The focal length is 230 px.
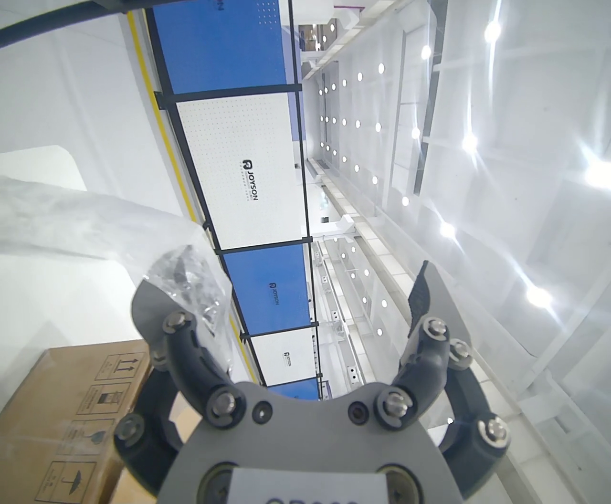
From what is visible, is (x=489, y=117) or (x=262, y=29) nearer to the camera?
(x=262, y=29)

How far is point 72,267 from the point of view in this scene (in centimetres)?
33.5

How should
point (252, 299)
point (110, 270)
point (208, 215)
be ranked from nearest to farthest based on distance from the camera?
point (110, 270)
point (208, 215)
point (252, 299)

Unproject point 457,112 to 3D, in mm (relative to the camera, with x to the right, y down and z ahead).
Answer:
(2554, -2439, 3809)

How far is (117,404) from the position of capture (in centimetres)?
22.2

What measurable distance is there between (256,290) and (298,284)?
0.540 meters

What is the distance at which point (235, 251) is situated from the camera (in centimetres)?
258.5

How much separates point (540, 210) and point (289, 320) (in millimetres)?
3796

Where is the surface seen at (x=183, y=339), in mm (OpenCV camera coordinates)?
(-42, 29, 74)

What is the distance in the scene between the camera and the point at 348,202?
7.655 m

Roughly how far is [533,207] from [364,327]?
15.056 ft

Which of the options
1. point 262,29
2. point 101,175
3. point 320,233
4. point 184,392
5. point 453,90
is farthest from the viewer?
point 320,233

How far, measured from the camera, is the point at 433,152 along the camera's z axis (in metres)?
4.558

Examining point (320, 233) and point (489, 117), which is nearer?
point (489, 117)

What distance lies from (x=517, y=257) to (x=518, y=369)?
178.4 centimetres

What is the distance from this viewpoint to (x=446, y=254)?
4.771 meters

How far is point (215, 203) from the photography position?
2.287 m

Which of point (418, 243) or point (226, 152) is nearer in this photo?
point (226, 152)

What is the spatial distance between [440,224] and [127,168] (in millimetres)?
5125

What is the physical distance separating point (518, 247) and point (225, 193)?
13.775ft

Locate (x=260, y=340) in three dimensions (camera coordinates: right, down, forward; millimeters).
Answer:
(-721, 1283, 3299)

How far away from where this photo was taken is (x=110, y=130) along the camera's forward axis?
1248mm

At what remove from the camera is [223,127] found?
1.993m
